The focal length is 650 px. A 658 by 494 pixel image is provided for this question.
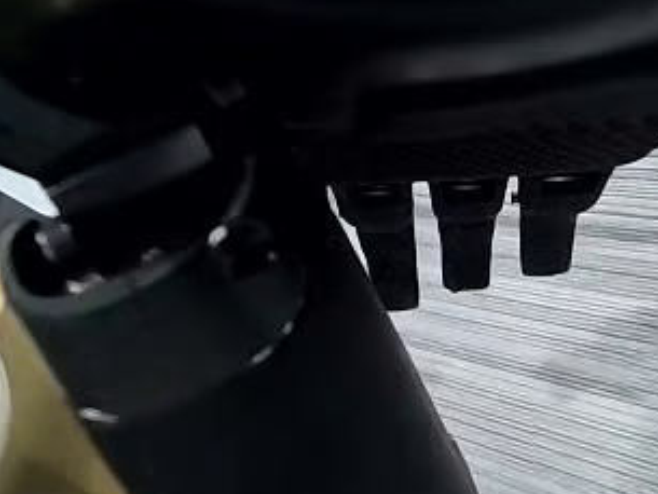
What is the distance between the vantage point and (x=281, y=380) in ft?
0.22

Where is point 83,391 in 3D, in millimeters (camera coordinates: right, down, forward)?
(-25, 15, 68)

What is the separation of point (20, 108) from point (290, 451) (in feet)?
0.14

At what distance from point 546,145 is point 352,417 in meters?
0.04

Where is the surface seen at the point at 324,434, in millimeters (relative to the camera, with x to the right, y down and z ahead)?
(0, 21, 72)

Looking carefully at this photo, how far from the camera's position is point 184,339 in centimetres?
6.3

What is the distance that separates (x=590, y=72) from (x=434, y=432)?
1.88 inches

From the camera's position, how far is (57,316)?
67 mm

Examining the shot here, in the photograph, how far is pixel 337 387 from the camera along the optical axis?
0.228 ft

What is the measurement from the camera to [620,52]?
5.5 cm

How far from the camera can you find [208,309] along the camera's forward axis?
0.06 meters

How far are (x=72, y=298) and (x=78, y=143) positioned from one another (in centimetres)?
1.5

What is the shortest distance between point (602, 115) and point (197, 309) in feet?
0.14

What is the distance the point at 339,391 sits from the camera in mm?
70

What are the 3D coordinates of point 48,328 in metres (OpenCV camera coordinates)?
(-0.028, 0.008, 0.067)

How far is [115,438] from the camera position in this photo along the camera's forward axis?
68mm

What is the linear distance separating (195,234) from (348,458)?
31 mm

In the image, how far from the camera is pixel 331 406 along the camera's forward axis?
70 millimetres
